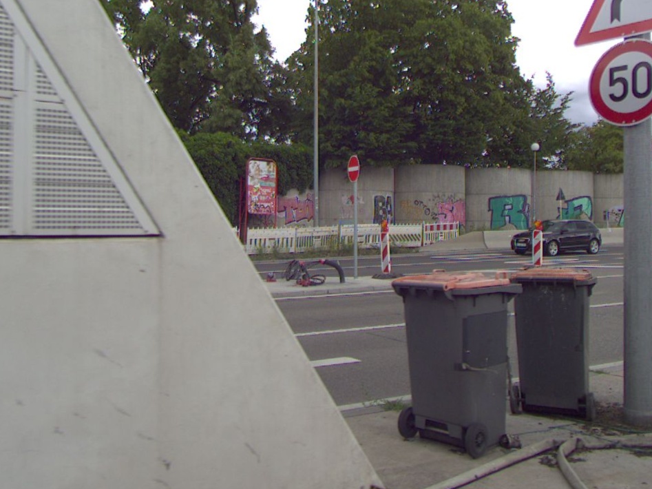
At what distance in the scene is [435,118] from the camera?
36768mm

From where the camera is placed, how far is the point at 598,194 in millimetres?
44938

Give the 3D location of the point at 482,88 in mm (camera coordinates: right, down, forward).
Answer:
(8557, -8368, 38282)

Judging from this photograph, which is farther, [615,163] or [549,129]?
[615,163]

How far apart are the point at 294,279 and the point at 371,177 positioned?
23.1m

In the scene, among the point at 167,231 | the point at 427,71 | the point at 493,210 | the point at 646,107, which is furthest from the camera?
the point at 493,210

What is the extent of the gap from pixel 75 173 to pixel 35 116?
258mm

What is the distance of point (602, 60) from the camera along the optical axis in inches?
202

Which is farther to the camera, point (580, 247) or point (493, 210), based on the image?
point (493, 210)

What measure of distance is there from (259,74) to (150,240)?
37.5 m

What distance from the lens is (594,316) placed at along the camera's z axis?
10.9 meters

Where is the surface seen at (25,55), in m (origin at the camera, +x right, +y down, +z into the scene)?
(-1.14, -0.69, 2.45)

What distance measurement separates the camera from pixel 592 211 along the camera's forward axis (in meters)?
45.1

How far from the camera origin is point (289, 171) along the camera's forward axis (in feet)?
114

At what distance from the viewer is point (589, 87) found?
17.0 feet

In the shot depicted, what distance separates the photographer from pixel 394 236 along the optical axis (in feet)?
97.6

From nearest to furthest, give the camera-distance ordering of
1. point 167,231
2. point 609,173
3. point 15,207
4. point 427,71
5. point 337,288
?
point 15,207 < point 167,231 < point 337,288 < point 427,71 < point 609,173

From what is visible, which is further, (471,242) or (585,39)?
(471,242)

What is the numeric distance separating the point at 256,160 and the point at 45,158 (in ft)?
101

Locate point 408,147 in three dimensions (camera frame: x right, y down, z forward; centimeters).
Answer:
(486, -564, 4120)

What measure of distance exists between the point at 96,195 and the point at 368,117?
108 feet

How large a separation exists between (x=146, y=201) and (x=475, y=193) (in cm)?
3937

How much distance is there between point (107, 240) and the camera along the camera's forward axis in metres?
2.67
